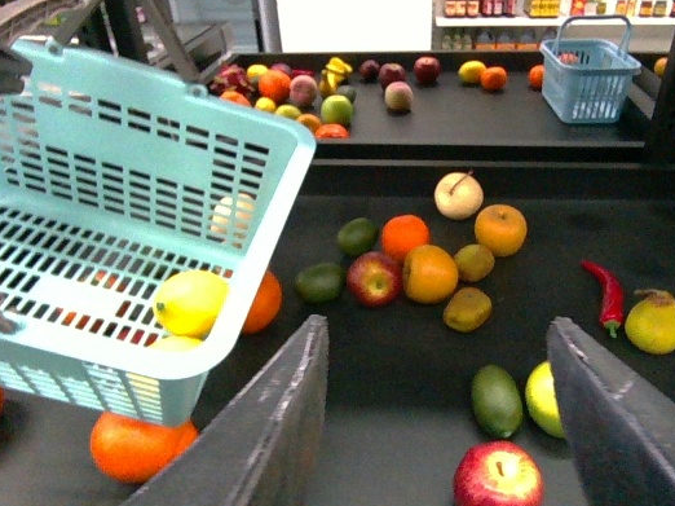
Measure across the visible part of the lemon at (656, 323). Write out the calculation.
Physical size ≈ 8.6 cm
Opposite edges: (656, 289), (656, 355)
Size in pixels = 355 − 289 = 66 px
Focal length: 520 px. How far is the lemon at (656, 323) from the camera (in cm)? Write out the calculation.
Distance from the camera = focal length × physical size ÷ size in pixels = 520 × 8.6 ÷ 66 = 67.8 cm
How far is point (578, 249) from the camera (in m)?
0.886
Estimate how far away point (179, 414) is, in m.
0.423
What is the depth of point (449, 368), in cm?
66.1
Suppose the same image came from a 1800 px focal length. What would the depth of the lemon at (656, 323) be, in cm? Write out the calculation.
Distance from the camera = focal length × physical size ÷ size in pixels = 1800 × 8.6 ÷ 66 = 234.5 cm
